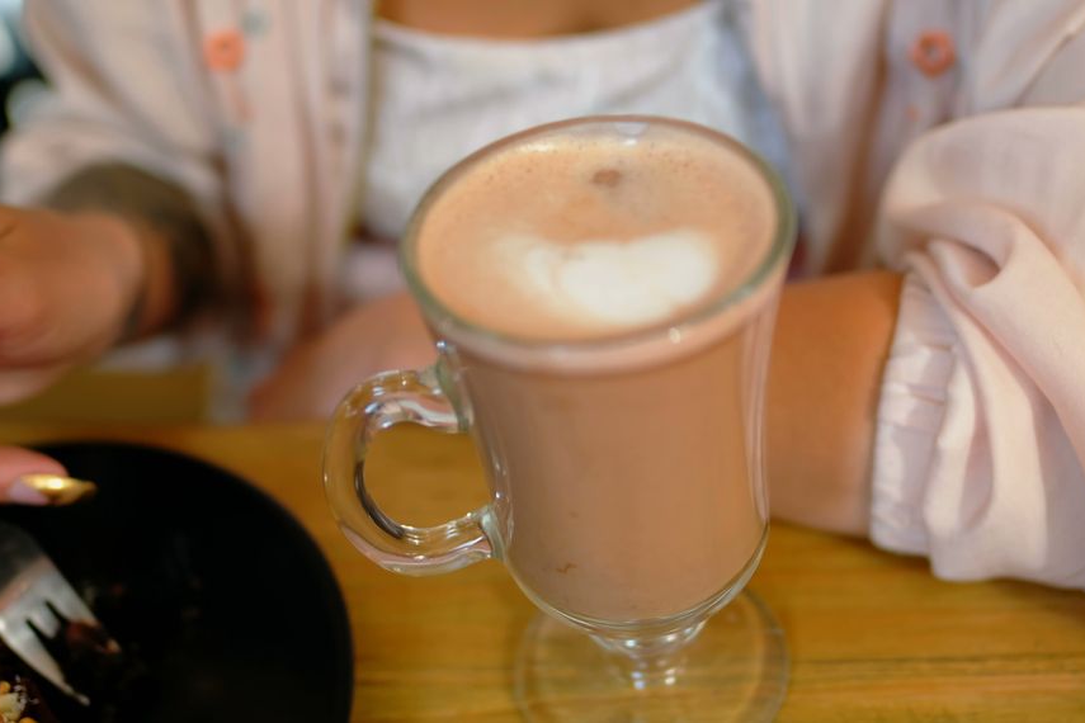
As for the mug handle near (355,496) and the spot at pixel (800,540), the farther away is the spot at pixel (800,540).
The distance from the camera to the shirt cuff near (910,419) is 36.5 cm.
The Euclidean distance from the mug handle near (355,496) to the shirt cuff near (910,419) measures 12.7 cm.
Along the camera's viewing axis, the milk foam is 31.1 cm out.
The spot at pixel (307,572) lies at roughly 38.1 cm from the camera.
